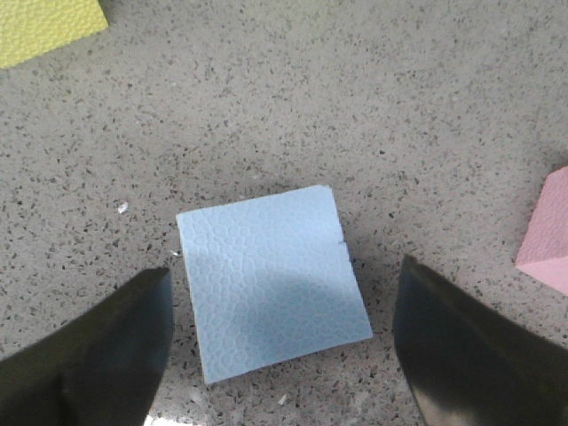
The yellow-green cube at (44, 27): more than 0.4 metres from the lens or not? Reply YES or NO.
NO.
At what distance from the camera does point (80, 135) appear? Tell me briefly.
Point (80, 135) sits 0.227 metres from the camera.
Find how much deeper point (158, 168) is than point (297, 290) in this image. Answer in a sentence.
Along the depth axis, point (158, 168) lies beyond point (297, 290) by 0.070 metres.
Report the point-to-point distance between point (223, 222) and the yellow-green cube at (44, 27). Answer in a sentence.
The vector from point (223, 222) to the yellow-green cube at (44, 27) has a length of 0.151 metres.
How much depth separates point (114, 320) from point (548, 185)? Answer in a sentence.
The camera's distance to point (548, 185) is greater than its distance to point (114, 320) by 0.155 metres.
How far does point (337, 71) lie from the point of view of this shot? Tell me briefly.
The z-distance from the camera to point (337, 71) is 0.253 metres.
